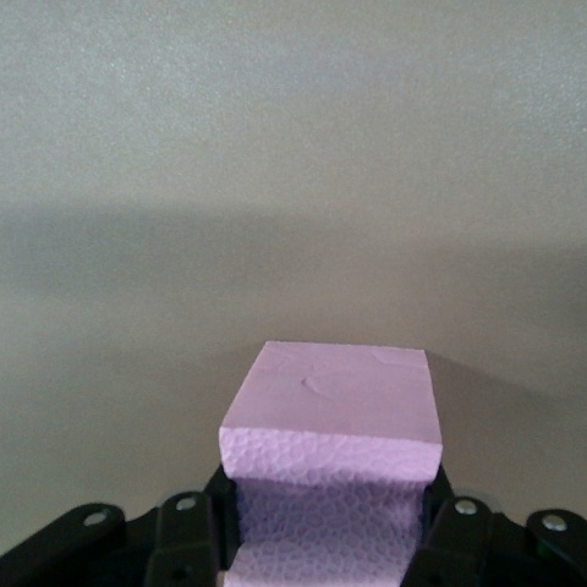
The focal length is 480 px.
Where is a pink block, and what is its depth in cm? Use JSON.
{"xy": [332, 443], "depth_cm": 12.3}
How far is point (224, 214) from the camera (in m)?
0.169
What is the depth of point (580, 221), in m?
0.162
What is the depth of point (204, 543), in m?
0.095
